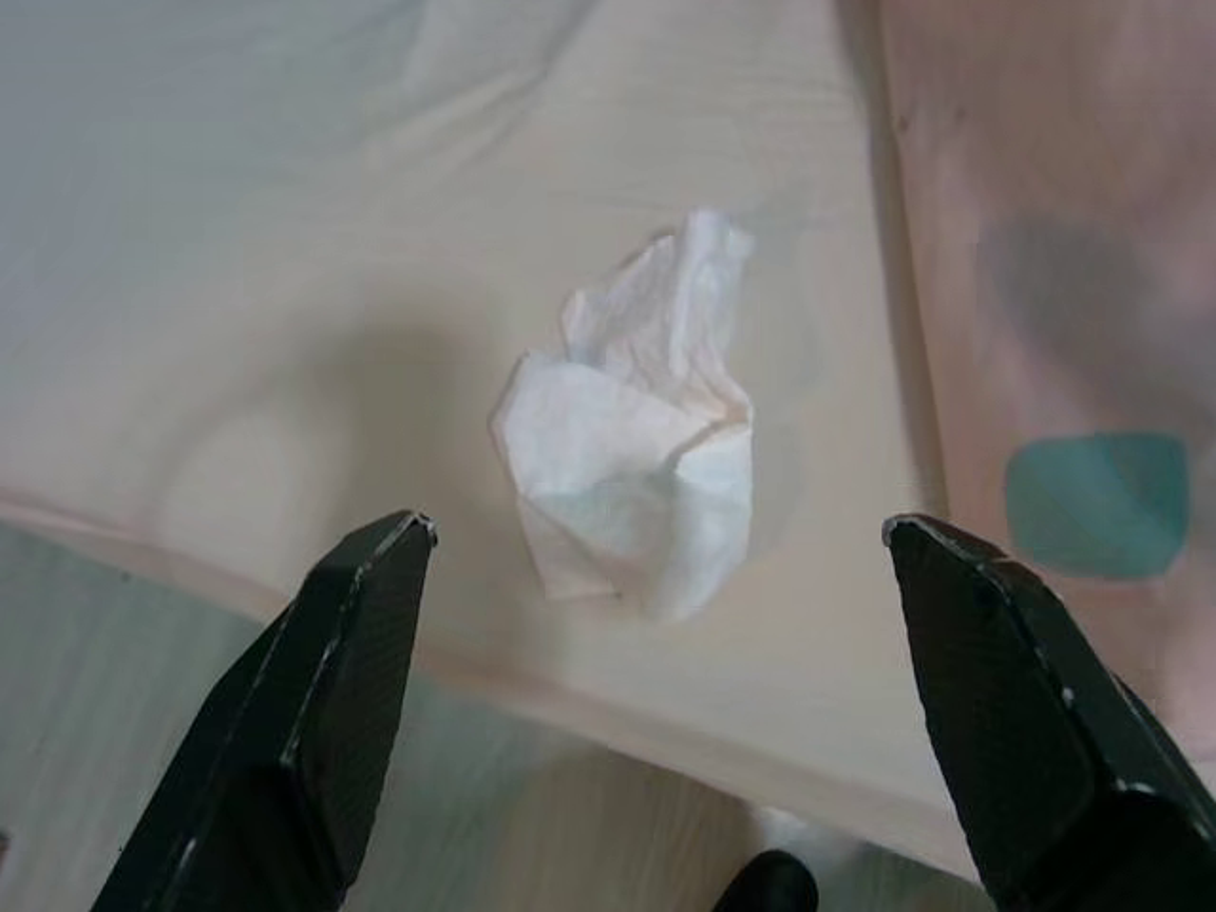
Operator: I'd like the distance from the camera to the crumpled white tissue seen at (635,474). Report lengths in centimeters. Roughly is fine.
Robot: 26
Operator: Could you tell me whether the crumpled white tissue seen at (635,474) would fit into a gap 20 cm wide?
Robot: yes
